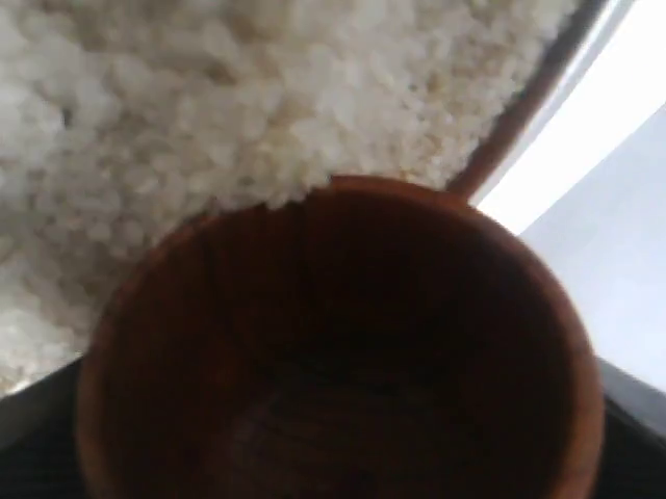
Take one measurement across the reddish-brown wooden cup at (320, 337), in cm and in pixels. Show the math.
Real span ≈ 7.2 cm
Edge pixels: (93, 337), (587, 337)
Span in the image = 587 - 93 = 494 px
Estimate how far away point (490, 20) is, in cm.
8.9
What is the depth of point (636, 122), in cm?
28.6
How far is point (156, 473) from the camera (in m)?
0.082
